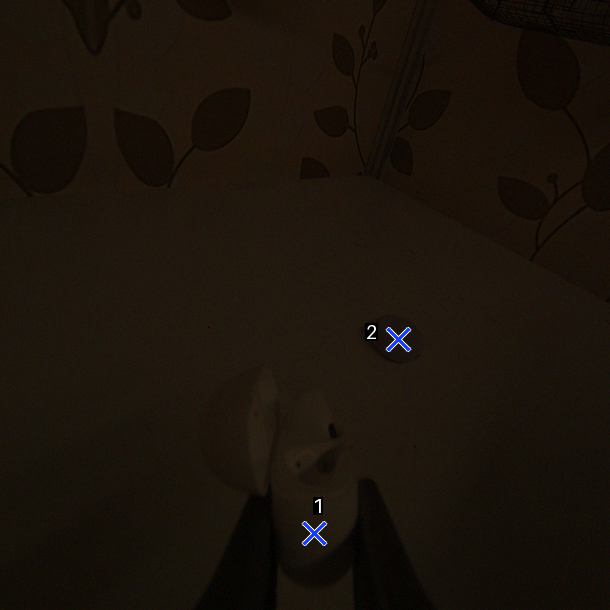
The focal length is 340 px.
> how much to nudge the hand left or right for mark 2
7.7 cm right, roughly.
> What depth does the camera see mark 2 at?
The depth is 30.5 cm.
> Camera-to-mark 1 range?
About 7.3 cm.
